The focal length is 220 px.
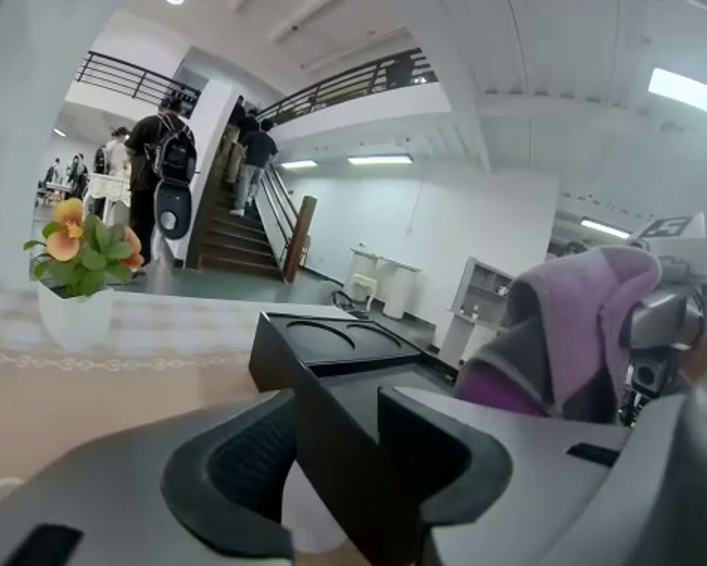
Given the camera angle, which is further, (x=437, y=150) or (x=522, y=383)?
(x=437, y=150)

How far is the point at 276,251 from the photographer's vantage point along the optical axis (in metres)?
3.410

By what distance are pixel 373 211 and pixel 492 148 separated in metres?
2.007

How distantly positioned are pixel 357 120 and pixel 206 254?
2.596 metres

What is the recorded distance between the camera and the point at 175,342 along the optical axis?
9.42 inches

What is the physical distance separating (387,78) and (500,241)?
2791 mm

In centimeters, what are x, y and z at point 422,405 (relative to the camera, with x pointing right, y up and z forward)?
(2.5, -4.4, 7.5)

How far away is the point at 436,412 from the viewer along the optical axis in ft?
0.215

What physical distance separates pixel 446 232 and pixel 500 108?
170.2 cm

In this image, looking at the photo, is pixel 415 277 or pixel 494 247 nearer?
pixel 494 247

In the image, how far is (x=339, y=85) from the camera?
3.137m

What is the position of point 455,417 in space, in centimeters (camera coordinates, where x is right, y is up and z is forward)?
(3.1, -4.1, 6.0)

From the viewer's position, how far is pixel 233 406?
0.073 m

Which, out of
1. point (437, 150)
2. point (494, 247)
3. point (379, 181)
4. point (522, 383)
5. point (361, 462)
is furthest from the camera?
point (379, 181)

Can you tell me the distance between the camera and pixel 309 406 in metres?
0.156

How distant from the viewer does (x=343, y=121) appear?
2.768 m

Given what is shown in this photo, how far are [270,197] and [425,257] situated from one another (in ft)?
9.242

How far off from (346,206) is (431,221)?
62.48 inches

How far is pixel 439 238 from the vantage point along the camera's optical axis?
3078 millimetres

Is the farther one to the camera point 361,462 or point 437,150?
point 437,150

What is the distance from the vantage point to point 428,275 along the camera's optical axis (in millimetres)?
3114

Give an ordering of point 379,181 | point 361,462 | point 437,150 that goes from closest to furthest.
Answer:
point 361,462
point 437,150
point 379,181

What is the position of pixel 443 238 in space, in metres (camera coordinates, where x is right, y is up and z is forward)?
(1.275, 0.627, 3.046)
